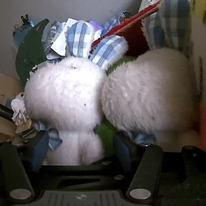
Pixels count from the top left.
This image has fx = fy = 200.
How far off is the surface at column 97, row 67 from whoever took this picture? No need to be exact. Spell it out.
one hundred seventy-two millimetres
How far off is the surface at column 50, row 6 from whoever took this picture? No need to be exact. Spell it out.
seven hundred seventy-nine millimetres
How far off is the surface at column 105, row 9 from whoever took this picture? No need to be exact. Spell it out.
seven hundred sixteen millimetres
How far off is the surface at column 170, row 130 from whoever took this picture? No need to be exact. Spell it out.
one hundred twenty-three millimetres
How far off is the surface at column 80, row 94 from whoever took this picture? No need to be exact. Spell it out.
one hundred forty-nine millimetres
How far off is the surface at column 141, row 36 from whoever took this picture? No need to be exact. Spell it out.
two hundred six millimetres
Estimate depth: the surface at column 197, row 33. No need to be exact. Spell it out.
one hundred two millimetres
